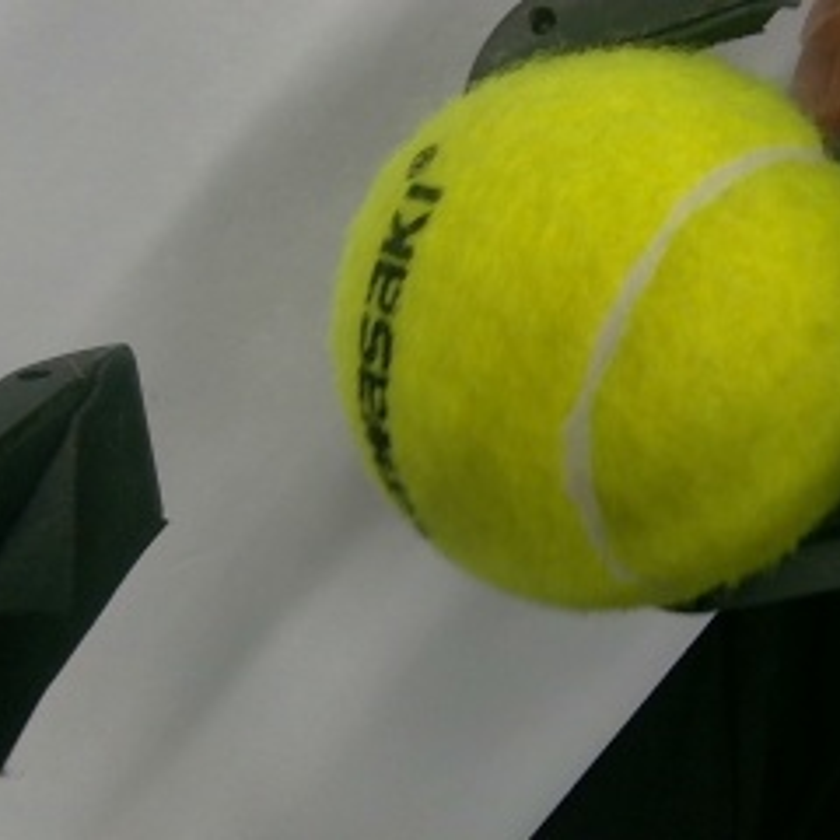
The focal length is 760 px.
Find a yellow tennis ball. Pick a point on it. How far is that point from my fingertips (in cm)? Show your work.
Where the fingertips would meet: pixel (523, 387), depth ≈ 10.8 cm
Yellow tennis ball: pixel (617, 323), depth ≈ 7.2 cm
Ahead = object depth − fingertip depth = 7.2 − 10.8 = -3.6 cm
Right of the fingertips ≈ 0.7 cm
Down from the fingertips ≈ -0.5 cm
Total distance = √(ahead² + right² + down²) = √((-3.6)² + 0.7² + (-0.5)²) = 3.7 cm
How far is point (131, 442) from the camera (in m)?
0.084
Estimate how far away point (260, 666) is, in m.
0.173
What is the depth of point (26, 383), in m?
0.076
